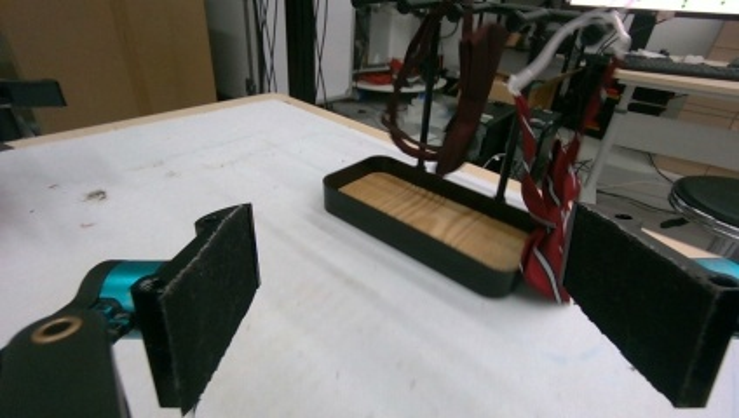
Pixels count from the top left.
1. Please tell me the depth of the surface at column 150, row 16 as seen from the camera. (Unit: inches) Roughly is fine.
63 in
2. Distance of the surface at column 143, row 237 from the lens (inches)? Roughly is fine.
13 in
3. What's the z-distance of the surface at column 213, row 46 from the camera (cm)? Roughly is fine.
212 cm
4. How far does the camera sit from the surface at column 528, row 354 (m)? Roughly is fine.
0.24 m
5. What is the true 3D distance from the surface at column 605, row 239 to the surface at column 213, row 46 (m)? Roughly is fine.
2.42 m
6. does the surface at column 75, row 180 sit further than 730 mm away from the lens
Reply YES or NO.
NO
